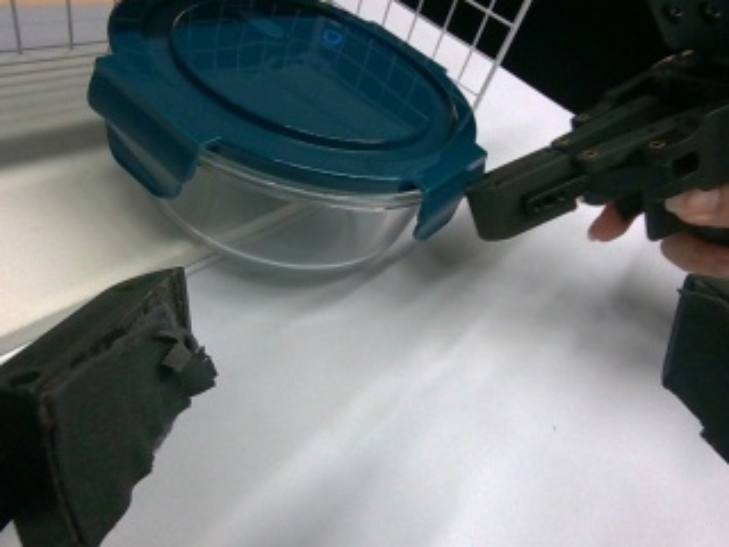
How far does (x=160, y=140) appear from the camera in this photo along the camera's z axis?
16.0 centimetres

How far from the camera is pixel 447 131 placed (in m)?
0.21

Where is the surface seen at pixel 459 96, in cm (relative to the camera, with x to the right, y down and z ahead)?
(4.4, -8.2, 22.8)

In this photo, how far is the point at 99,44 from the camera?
0.948 ft

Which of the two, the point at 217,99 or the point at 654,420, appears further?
the point at 654,420

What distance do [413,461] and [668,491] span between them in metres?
0.12

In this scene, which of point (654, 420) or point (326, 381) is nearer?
point (326, 381)

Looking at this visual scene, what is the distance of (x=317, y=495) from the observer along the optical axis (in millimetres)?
170

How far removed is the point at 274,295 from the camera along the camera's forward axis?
0.22 m

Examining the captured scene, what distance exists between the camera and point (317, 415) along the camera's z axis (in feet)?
0.63

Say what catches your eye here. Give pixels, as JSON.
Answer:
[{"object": "clear bowl", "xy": [288, 224]}]

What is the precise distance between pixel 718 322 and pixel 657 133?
0.416 feet

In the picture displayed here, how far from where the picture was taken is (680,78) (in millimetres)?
190

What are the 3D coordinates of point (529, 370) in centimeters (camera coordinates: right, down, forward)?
(8.2, 4.8, 24.1)

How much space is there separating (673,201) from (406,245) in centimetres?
13.3

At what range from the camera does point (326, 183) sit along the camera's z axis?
0.17 meters

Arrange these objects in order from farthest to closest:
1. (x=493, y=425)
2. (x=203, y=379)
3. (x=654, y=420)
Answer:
(x=654, y=420) > (x=493, y=425) > (x=203, y=379)

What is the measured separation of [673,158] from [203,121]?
0.16 metres
